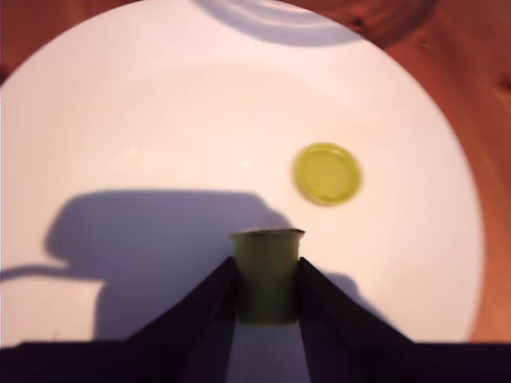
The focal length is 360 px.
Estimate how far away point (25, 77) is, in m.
0.144
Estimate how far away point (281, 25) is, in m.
0.182
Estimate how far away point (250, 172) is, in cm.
16.1
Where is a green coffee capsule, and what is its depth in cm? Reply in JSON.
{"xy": [265, 271], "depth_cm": 11.5}
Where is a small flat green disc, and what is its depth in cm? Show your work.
Pixel: (326, 173)
Edge pixels: (293, 174), (361, 174)
Span in the image = 361 - 293 = 68 px
Physical span ≈ 3.2 cm
Distance = focal length * physical span / span in the image = 360 * 3.2 / 68 = 16.9 cm
